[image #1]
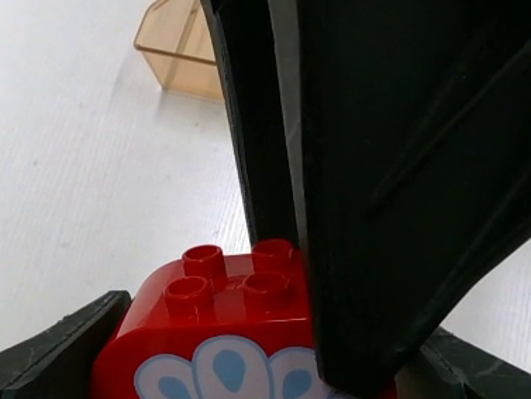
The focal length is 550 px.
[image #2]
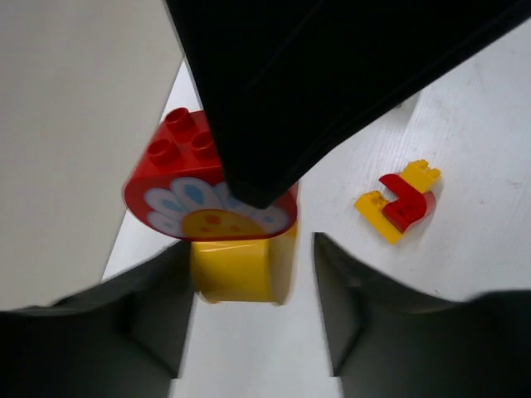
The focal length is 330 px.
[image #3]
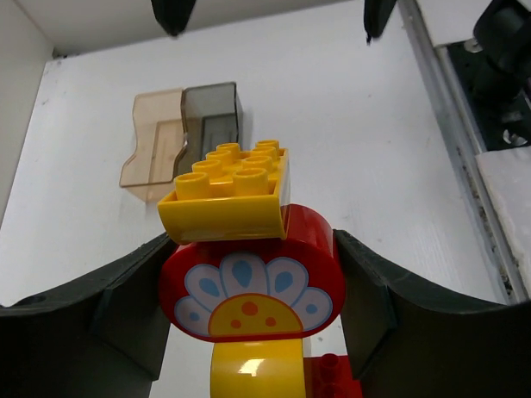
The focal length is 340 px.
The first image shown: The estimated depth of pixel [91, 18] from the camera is 19.9 inches.
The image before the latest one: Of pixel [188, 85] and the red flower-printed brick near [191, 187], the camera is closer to the red flower-printed brick near [191, 187].
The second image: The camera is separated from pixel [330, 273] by 4.2 inches.
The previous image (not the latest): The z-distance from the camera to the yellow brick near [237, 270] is 4.7 inches.
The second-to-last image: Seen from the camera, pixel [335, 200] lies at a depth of 16.6 inches.
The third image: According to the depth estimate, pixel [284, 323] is 4.5 inches from the camera.
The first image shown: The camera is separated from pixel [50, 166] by 18.1 inches.
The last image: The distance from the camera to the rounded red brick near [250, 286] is 4.3 inches.
